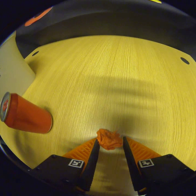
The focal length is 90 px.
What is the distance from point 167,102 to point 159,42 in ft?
1.364

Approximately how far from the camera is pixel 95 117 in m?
0.165

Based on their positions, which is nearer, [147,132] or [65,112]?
[147,132]

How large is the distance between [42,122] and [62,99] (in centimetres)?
8.1

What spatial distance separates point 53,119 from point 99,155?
12.8 centimetres

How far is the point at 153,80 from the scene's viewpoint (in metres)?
0.185

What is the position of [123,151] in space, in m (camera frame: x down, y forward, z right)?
(0.109, 0.124, 0.040)

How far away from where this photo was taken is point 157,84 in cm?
17.8

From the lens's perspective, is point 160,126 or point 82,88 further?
point 82,88

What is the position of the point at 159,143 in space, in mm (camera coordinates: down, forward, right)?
(103, 117, 116)

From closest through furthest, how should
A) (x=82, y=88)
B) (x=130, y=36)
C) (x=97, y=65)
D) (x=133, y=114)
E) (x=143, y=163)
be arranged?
(x=143, y=163) → (x=133, y=114) → (x=82, y=88) → (x=97, y=65) → (x=130, y=36)

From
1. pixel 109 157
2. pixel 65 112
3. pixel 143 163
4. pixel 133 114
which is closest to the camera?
pixel 143 163

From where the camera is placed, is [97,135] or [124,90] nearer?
[97,135]

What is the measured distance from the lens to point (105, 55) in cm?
24.9

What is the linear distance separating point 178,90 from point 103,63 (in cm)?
22.7

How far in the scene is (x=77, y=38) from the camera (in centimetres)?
36.8

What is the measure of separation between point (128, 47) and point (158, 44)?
0.202 metres

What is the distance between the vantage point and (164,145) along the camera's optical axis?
0.370ft

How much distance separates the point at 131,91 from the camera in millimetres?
178

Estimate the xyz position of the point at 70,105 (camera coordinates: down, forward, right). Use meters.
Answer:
(0.018, 0.184, -0.061)

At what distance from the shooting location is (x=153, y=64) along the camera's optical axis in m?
0.210

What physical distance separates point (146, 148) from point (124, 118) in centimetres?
7.7

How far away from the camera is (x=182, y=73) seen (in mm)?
185
